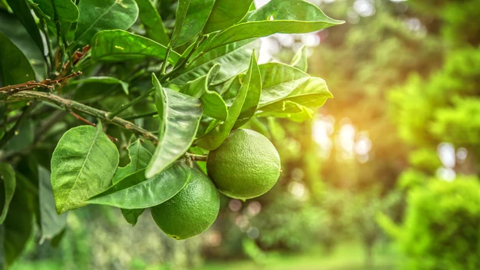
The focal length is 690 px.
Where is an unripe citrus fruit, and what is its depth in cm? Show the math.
Pixel: (244, 165)
Endpoints: (208, 175), (279, 156)
Size in pixels = sqrt((279 - 208)^2 + (175 - 156)^2) = 73 px
Physical size: about 6.3 cm
Depth = focal length * physical size / size in pixels = 690 * 6.3 / 73 = 59.5 cm
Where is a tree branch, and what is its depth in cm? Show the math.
Pixel: (85, 110)
Endpoints: (10, 95), (157, 138)
Size in pixels = sqrt((157 - 10)^2 + (138 - 95)^2) = 153 px
Physical size: about 13.3 cm
Depth = focal length * physical size / size in pixels = 690 * 13.3 / 153 = 60.0 cm
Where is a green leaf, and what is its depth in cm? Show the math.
Pixel: (146, 189)
Endpoints: (89, 202), (190, 176)
Size in pixels = sqrt((190 - 89)^2 + (202 - 176)^2) = 104 px
Physical size: about 8.2 cm
Depth = focal length * physical size / size in pixels = 690 * 8.2 / 104 = 54.4 cm
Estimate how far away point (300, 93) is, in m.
0.606
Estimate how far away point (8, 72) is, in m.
0.666
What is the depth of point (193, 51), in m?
0.583
